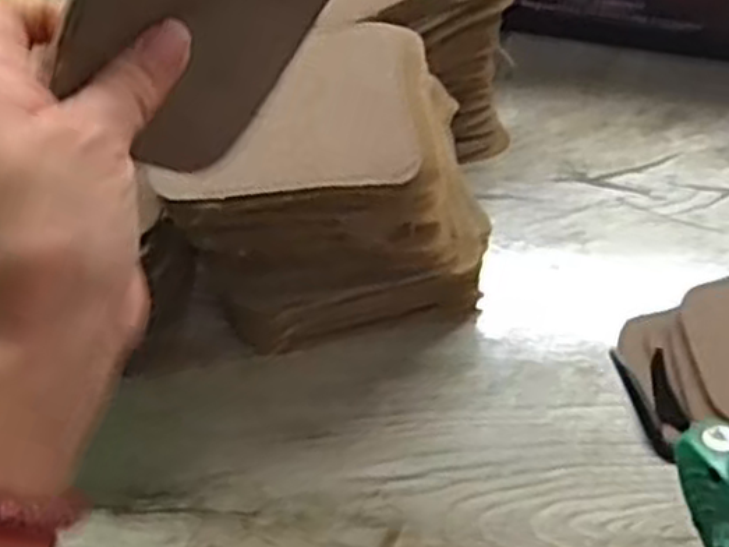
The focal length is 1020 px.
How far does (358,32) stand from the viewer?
1.456ft

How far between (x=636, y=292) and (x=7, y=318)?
1.146ft

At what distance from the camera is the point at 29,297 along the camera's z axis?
279mm

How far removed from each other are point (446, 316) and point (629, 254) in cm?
10.8

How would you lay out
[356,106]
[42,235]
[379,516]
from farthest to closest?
[379,516]
[356,106]
[42,235]

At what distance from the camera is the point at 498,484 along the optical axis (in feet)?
1.579

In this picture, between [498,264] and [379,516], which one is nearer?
[379,516]

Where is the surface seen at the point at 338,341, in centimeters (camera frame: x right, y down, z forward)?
(-1.4, 3.4, 52.0)

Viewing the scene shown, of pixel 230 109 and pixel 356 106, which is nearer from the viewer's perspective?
pixel 230 109

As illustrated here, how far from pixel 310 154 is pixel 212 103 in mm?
66

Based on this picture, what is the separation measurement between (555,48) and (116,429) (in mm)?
362

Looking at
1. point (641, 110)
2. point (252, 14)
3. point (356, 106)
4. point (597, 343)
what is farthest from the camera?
point (641, 110)

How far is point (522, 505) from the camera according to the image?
0.477 m

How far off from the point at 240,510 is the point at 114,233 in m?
0.219

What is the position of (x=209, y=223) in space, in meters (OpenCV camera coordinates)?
(-0.063, -0.020, 0.412)

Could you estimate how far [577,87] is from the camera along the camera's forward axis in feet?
2.046

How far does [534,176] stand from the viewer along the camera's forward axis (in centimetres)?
58.2

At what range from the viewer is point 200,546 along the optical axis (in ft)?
1.523

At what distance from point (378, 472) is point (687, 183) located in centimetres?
24.7

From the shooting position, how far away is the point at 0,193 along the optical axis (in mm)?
282

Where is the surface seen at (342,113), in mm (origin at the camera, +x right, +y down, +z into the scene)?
(-9, -66, 417)

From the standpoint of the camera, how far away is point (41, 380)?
0.281m

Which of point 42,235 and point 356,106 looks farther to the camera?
point 356,106
